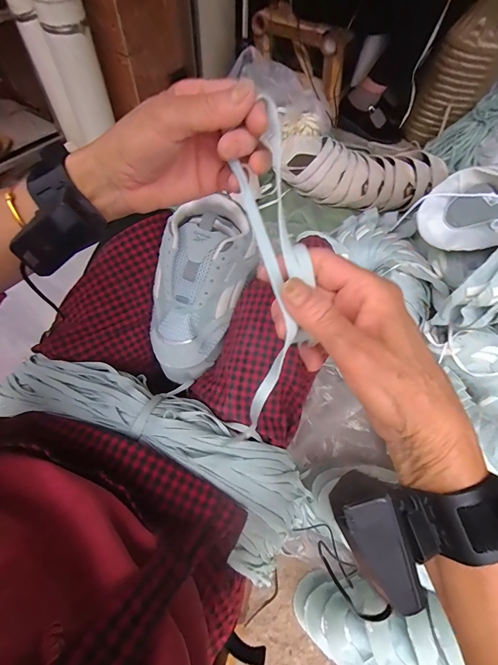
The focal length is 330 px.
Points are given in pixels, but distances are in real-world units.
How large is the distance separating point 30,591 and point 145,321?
0.305m

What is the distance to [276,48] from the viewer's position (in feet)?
3.269

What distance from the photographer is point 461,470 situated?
0.538 ft

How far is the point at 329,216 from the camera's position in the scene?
3.187 ft

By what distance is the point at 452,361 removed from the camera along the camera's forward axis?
67.6cm

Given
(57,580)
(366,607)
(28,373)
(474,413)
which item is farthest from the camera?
(474,413)

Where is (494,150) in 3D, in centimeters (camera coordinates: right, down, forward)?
(67.8, -50.2, 90.2)

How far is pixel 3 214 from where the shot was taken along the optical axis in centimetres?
25.7

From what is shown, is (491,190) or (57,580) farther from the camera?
(491,190)

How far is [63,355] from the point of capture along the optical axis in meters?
0.397

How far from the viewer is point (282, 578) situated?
633 mm

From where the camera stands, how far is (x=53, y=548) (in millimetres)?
208

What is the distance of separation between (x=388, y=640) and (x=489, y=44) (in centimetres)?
137.0

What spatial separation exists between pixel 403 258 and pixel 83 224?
0.703m

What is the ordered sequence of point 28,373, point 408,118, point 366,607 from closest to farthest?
point 28,373, point 366,607, point 408,118

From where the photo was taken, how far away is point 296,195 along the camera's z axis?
3.185 ft

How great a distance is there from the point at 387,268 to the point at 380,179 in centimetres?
30.2

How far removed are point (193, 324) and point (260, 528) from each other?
24.1 centimetres

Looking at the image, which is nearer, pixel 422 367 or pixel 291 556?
pixel 422 367

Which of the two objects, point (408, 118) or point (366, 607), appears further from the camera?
point (408, 118)

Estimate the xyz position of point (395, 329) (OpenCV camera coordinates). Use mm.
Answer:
(79, -2, 176)

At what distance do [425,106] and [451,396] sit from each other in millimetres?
1203

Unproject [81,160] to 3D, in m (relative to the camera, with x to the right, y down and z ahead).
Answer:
(-0.117, -0.120, 0.229)
